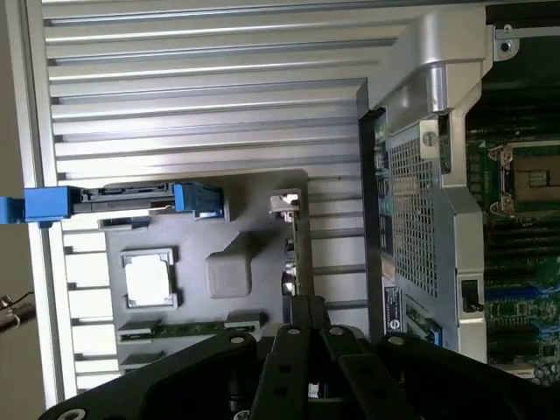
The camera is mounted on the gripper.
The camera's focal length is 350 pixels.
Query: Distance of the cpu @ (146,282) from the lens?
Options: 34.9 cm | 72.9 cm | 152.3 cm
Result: 34.9 cm
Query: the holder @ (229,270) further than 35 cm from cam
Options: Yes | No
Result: No
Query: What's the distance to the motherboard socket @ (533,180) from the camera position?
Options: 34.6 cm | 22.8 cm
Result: 34.6 cm
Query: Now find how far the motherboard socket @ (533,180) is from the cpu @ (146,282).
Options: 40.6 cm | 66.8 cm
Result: 40.6 cm
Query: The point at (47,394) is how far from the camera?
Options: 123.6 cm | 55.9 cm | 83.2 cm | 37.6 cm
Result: 37.6 cm
